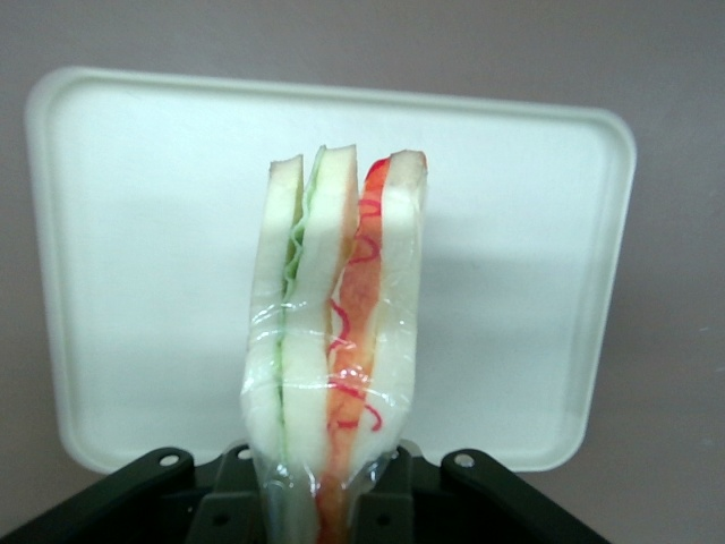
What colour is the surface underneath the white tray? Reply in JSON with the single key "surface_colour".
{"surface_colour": "grey"}
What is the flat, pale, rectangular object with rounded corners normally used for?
Holding or serving food
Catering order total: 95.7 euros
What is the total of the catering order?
95.7 euros
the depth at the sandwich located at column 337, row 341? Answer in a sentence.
The sandwich located at column 337, row 341 sits about 10.7 centimeters away.
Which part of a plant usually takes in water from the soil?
The roots
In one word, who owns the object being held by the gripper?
Unknown
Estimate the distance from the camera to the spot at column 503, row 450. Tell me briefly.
Somewhere near 34.1 centimeters.
